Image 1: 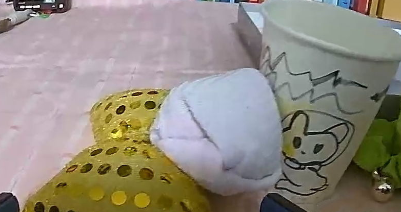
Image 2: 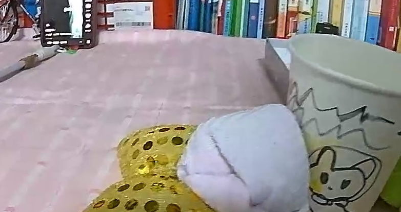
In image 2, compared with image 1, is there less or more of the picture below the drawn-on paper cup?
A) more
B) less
B
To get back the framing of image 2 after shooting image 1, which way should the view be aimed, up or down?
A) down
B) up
B
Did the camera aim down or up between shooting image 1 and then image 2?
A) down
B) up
B
